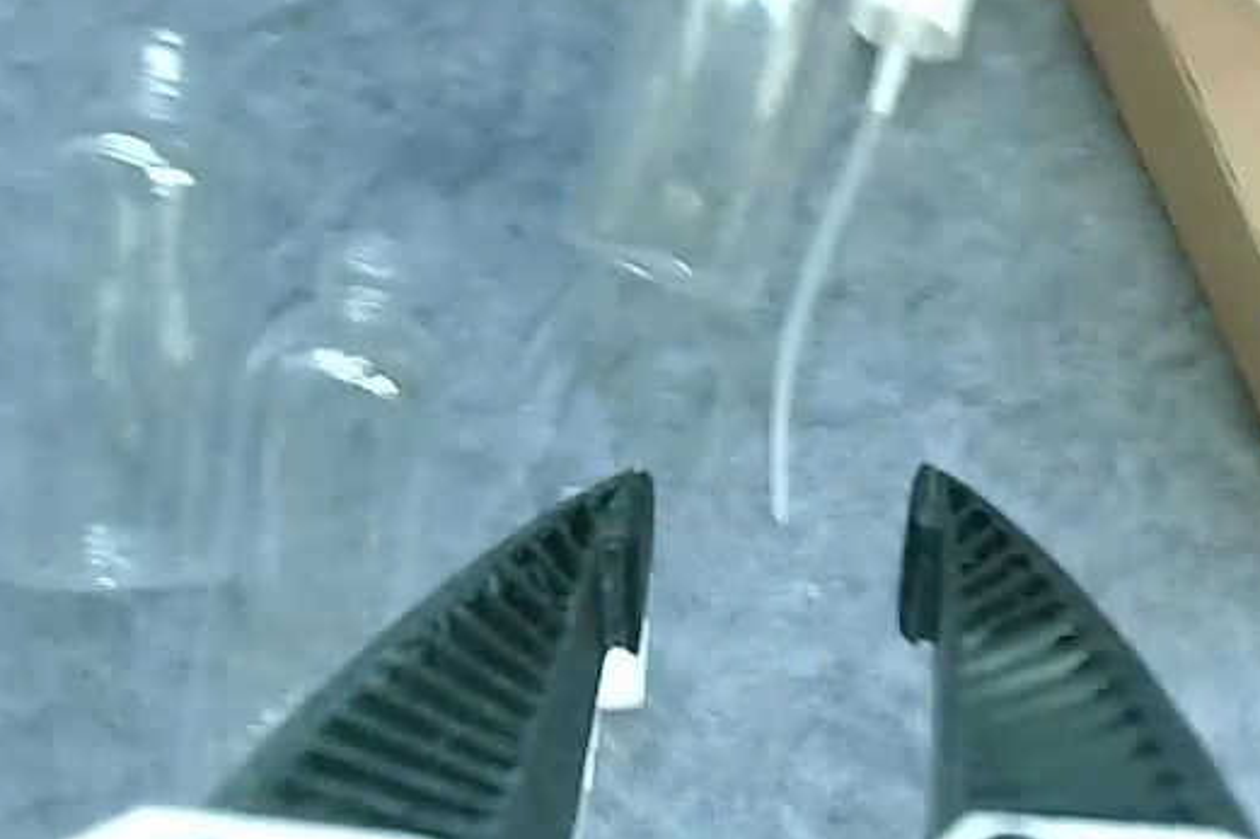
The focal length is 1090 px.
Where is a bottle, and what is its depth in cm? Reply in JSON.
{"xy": [337, 375], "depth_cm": 24.0}
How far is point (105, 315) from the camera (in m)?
0.243
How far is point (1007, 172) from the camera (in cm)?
23.9
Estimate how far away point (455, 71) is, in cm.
24.6
